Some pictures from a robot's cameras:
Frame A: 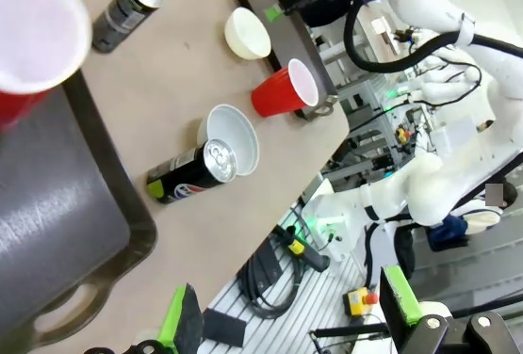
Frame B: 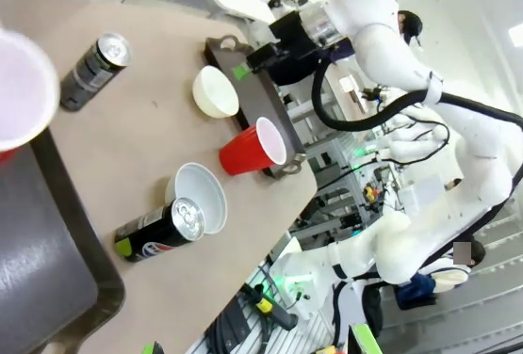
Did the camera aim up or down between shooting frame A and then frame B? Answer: Up.
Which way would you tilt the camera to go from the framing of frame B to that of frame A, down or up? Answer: Down.
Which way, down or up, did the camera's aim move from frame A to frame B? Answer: Up.
